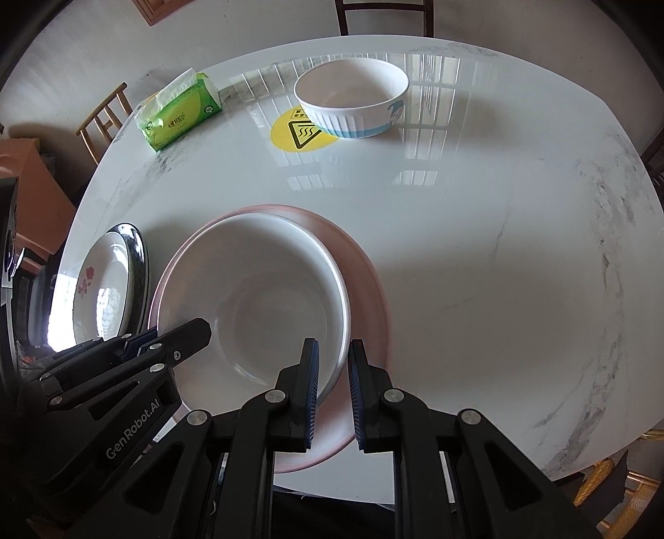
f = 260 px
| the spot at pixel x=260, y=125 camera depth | 0.280m. |
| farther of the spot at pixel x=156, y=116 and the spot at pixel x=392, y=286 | The spot at pixel x=156, y=116. |
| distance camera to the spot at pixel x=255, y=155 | 0.264m. |
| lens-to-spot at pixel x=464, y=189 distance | 0.208m. |
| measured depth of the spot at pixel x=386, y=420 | 0.071m. |
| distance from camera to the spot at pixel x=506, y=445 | 0.049m. |
